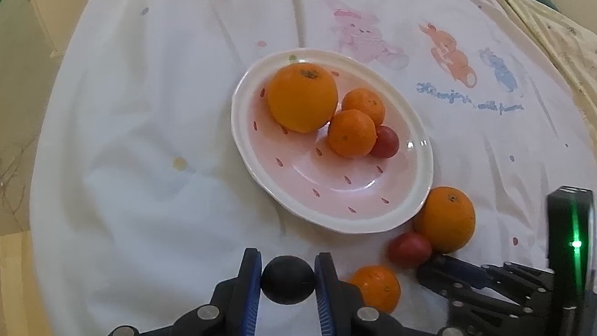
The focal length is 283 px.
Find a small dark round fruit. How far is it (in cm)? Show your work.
Pixel: (288, 283)
Edge pixels: (281, 304), (295, 256)
Size in the image = √((295 − 281)² + (304 − 256)²) = 50 px
True size ≈ 2.0 cm
Depth = focal length × true size / size in the image = 283 × 2.0 / 50 = 11.3 cm
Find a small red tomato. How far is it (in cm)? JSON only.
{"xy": [385, 142], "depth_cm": 25.1}
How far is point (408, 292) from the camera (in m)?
0.213
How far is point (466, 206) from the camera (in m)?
0.216
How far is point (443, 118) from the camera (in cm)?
30.5
